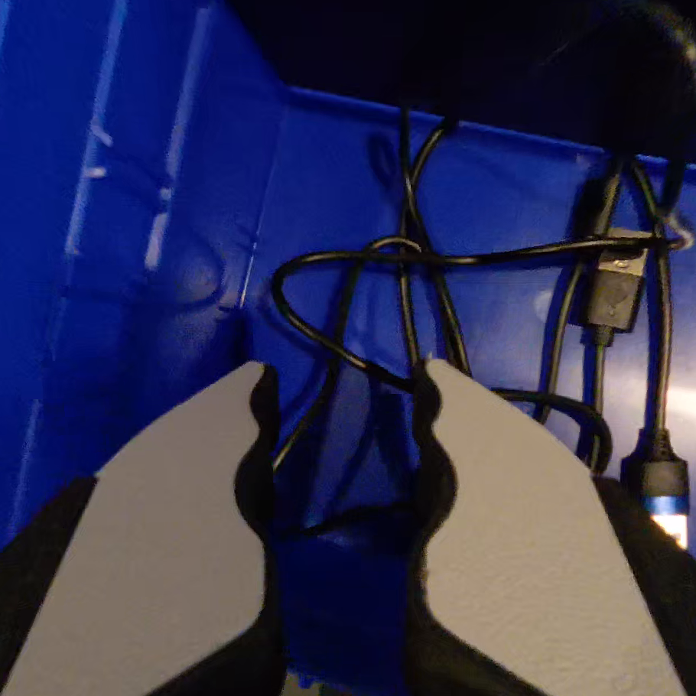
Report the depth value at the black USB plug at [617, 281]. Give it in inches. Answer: approximately 6.7 inches
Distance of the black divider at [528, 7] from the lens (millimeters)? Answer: approximately 125 millimeters
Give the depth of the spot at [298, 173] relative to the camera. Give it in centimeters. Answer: approximately 19.6 centimeters
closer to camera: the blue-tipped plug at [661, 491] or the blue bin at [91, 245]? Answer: the blue bin
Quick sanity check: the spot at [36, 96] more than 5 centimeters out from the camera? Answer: yes
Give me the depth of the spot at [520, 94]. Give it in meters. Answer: approximately 0.160 meters
